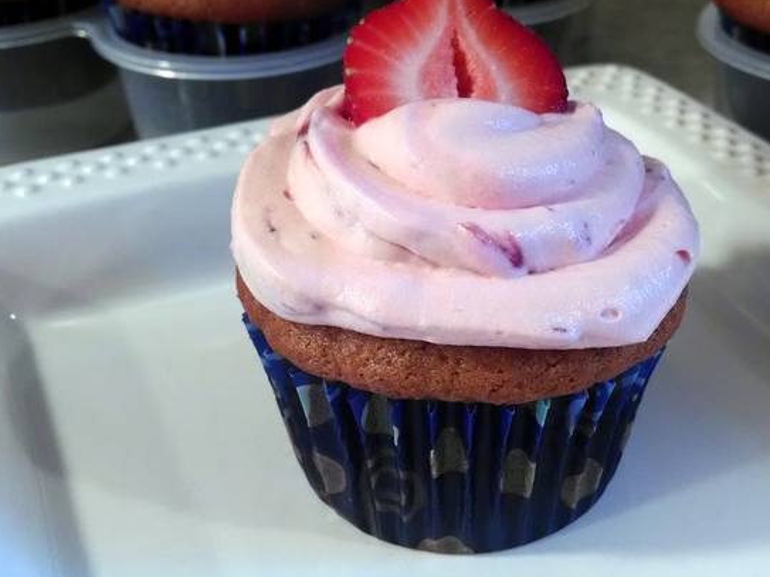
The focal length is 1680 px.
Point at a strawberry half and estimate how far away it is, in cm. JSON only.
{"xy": [448, 50], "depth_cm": 26.9}
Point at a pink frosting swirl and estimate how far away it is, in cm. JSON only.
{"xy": [462, 224], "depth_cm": 24.6}
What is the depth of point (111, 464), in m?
0.284
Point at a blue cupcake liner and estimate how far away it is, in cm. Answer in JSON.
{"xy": [454, 455], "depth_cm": 26.3}
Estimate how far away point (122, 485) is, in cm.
27.9
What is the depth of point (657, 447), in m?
0.292
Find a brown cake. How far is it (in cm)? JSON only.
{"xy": [450, 360], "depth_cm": 24.9}
